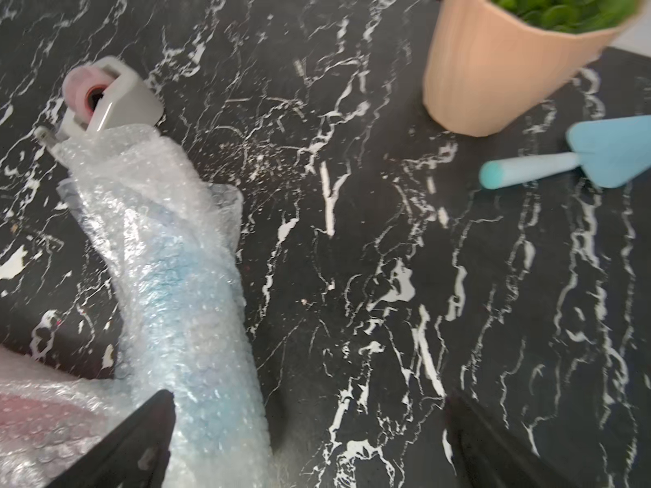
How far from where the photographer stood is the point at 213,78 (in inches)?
13.19

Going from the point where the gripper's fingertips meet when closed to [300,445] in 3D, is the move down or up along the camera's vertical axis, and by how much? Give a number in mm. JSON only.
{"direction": "down", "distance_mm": 108}

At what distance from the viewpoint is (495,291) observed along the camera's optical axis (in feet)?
0.89

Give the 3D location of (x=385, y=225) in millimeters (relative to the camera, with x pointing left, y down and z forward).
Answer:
(-61, -17, 288)

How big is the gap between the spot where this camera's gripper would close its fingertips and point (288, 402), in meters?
0.17

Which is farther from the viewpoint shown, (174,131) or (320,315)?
(174,131)

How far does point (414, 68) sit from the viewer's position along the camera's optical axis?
34.8 centimetres

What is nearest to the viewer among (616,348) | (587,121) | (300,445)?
(300,445)

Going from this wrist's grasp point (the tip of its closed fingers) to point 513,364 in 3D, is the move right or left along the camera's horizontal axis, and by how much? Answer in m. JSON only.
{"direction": "right", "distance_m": 0.173}

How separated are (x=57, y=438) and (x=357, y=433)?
0.723 ft

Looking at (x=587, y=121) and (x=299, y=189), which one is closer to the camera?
(x=299, y=189)

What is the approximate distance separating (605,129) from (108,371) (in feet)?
1.81

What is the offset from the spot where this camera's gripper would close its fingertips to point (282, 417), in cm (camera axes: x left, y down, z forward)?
(3.4, 9.0, 14.1)

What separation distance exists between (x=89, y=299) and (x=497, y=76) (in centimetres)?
42.1

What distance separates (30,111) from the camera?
1.028 ft

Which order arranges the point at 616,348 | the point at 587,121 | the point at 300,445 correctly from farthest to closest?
the point at 587,121 → the point at 616,348 → the point at 300,445

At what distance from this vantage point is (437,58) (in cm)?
27.4

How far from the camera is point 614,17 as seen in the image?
0.693ft

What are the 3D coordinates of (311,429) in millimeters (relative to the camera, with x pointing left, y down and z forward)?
(13, 149, 234)

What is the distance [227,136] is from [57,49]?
0.27 meters

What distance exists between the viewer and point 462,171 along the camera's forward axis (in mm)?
308

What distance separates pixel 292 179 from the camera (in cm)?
29.9

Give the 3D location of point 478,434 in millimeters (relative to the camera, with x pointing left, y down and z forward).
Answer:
(-44, 51, 80)

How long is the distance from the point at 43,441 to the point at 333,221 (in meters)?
0.27

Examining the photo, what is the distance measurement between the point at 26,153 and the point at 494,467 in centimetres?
47.5

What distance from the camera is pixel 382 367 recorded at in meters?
0.25

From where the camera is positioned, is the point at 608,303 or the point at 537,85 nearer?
the point at 537,85
